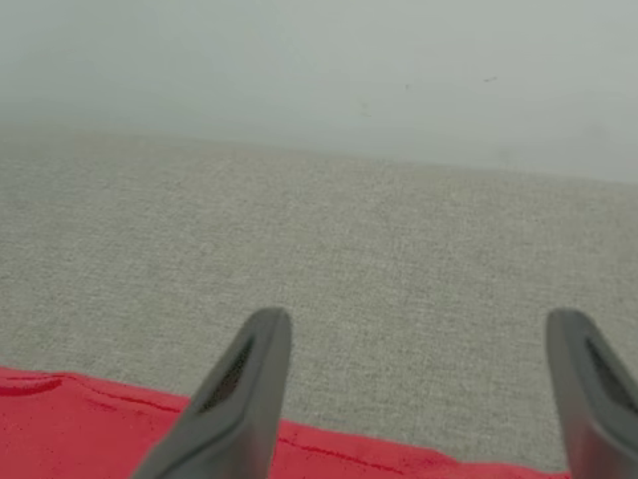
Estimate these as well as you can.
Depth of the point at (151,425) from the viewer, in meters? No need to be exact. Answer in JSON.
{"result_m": 0.23}
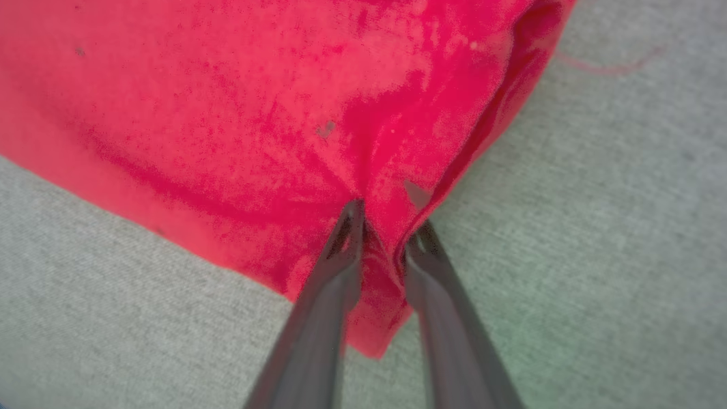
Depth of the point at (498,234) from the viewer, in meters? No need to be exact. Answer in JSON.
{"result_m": 0.09}
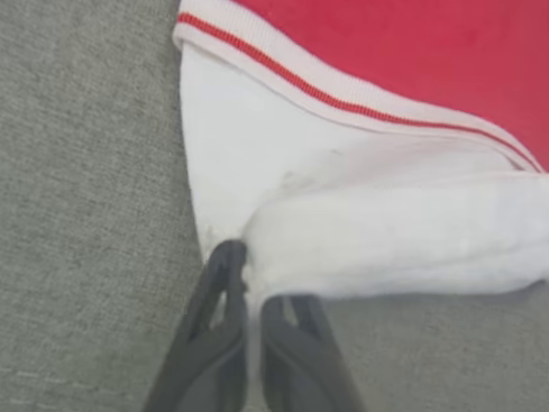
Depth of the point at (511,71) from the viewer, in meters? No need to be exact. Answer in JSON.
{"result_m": 0.22}
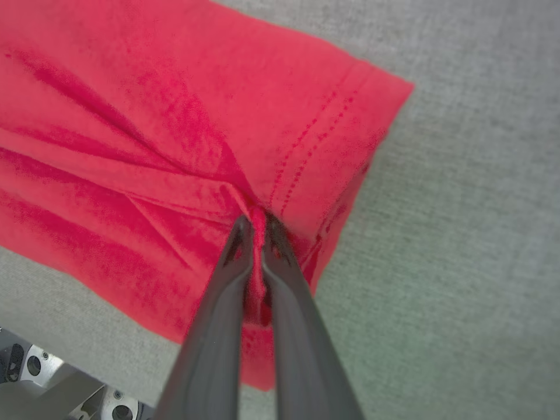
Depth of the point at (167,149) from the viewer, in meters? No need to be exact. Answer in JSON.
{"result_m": 0.11}
